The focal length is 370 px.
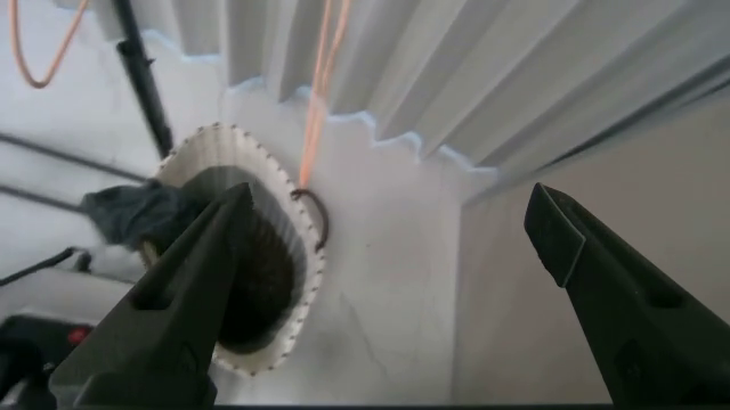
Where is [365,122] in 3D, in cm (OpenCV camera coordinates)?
(0.9, -32.8, 146.5)

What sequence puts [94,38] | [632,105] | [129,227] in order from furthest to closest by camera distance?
[94,38] → [632,105] → [129,227]

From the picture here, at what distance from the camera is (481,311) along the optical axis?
47.52 inches

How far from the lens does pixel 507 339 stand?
3.537 ft

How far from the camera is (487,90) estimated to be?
111.8 centimetres

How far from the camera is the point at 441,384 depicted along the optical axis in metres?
1.220

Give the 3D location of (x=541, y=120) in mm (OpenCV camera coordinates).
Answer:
(593, -283, 1224)

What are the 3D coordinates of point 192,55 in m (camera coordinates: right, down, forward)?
(-0.617, -0.540, 1.318)

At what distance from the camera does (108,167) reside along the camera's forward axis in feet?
3.653

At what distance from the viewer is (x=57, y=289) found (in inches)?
29.07

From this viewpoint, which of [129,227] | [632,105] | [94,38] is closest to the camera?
[129,227]

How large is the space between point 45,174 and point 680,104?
1728 mm

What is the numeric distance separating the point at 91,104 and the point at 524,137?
4.825ft

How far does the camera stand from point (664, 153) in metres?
0.833

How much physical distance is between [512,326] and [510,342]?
0.150 feet

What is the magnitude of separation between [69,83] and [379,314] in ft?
4.111

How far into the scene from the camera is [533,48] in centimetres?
93.7

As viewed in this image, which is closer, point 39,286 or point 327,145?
point 39,286

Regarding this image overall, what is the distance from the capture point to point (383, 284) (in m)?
1.268

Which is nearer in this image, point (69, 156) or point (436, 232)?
point (69, 156)

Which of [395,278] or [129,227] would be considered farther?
[395,278]

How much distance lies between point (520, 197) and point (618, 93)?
40.2cm

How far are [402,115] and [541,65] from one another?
0.474 m
